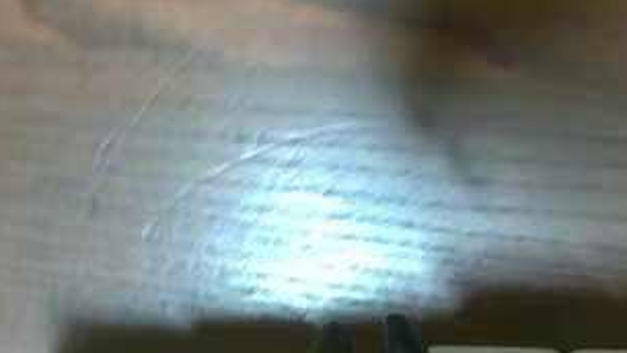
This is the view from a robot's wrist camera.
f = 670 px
From this vantage point, how far off is the point at 334,31?
=> ~0.129 m
Do you think the point at 566,200 or the point at 75,317 is closer to the camera?
=> the point at 566,200
How far off is the point at 292,280 from whoever took this picture?
=> ~0.149 m
Depth estimate for the point at 584,165, please.
=> ~0.127 m
Camera-to-point at 21,89 range?
=> ~0.147 m
I'd like the distance from the camera to the point at 190,317.
=> ~0.158 m
